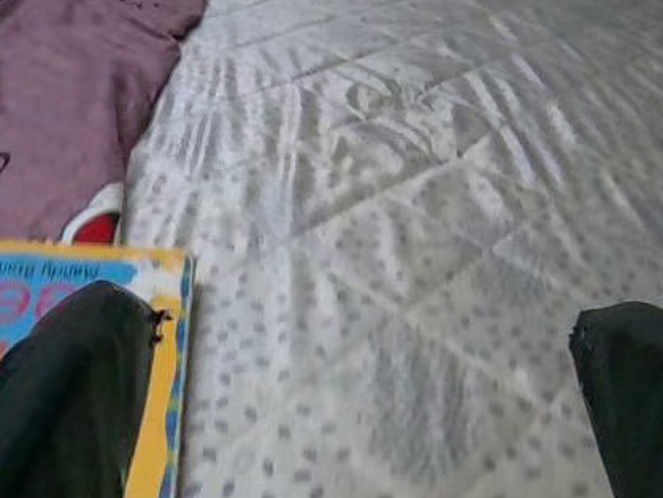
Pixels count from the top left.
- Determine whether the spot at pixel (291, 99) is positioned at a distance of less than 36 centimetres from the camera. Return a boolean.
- False
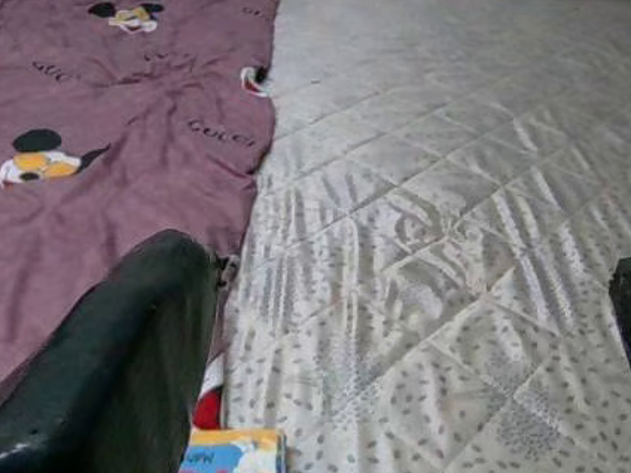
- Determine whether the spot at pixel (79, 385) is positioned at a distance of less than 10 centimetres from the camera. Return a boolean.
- True
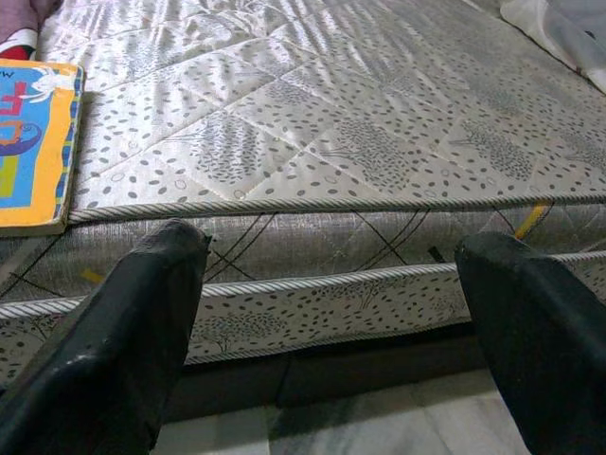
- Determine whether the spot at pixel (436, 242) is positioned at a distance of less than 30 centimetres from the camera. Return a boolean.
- False
